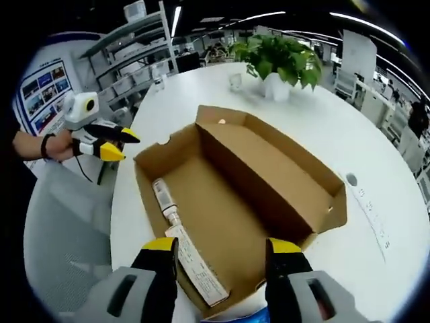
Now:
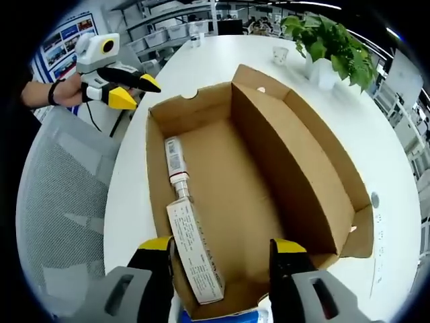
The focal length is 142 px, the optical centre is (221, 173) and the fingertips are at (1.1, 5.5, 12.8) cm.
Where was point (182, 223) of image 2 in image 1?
[179, 241]
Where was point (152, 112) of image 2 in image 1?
[137, 161]
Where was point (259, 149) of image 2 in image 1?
[230, 172]
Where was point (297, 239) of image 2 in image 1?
[283, 236]
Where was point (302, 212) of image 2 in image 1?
[277, 212]
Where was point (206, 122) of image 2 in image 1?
[182, 160]
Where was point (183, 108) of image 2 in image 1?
[161, 153]
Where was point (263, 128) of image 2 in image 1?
[227, 155]
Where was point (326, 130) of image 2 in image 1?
[284, 139]
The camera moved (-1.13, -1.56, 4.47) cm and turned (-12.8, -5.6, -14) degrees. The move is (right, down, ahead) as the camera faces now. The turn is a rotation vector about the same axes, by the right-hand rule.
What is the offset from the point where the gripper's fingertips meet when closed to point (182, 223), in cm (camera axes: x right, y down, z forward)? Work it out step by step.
Same point in image 1: (179, 241)
Lens distortion: too large to triangulate
Depth by eye ≈ 13.9 cm
Right of the camera ≈ -4.1 cm
Down from the camera ≈ 5.2 cm
From the fingertips = (right, down, depth) - fingertips = (-4.1, 5.2, 13.9) - (1.1, 5.5, 12.8) = (-5.2, -0.3, 1.1) cm
Would closing now pinch that exact spot? no
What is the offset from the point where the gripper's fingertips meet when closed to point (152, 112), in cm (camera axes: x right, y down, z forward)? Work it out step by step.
Same point in image 1: (137, 161)
Lens distortion: too large to triangulate
Depth by eye ≈ 20.4 cm
Right of the camera ≈ -11.7 cm
Down from the camera ≈ -10.2 cm
From the fingertips = (right, down, depth) - fingertips = (-11.7, -10.2, 20.4) - (1.1, 5.5, 12.8) = (-12.8, -15.7, 7.6) cm
Would closing now pinch that exact spot? no
